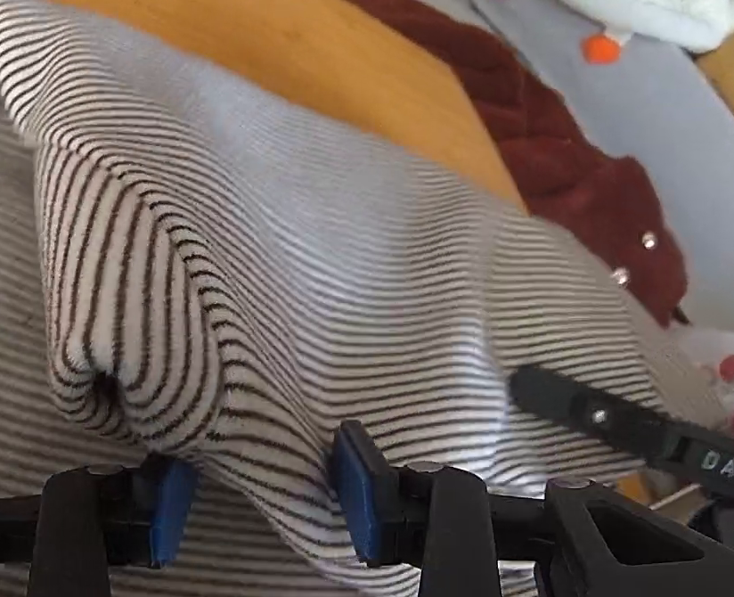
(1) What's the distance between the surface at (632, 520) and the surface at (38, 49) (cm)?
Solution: 18.1
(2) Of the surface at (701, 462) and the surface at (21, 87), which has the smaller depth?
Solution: surface at (21, 87)
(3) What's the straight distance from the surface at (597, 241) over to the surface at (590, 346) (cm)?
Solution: 32.0
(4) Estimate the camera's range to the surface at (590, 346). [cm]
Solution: 24.8
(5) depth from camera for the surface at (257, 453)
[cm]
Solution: 12.7
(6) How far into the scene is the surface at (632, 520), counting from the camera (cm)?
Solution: 9.1
